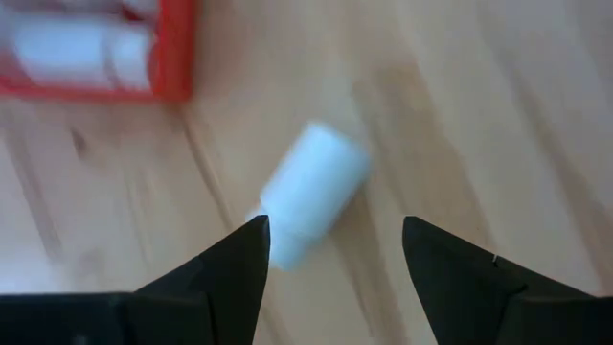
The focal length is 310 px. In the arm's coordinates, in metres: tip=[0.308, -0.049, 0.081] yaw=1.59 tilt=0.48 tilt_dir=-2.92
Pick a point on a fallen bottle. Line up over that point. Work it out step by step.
Fallen bottle: pixel (311, 193)
Spot straight below the gripper: (340, 222)
Gap right in the image ≈ -0.015 m
Gap up in the image ≈ 0.016 m
Image right, in the arm's axes = (cos(yaw), sin(yaw)) = (cos(1.59), sin(1.59)) = (-0.019, 1.000)
Image up, in the arm's axes = (-sin(yaw), cos(yaw)) = (-1.000, -0.019)
Move = gap right × image right + gap up × image up = -0.015 × (-0.019, 1.000) + 0.016 × (-1.000, -0.019) = (-0.016, -0.015) m
Goal = tip + move = (0.308, -0.049) + (-0.016, -0.015) = (0.292, -0.064) m
Distance to move = √((-0.016)² + (-0.015)²) = 0.022 m
Already lined up (within 0.02 m)? 0.022 ≥ 0.02, so no
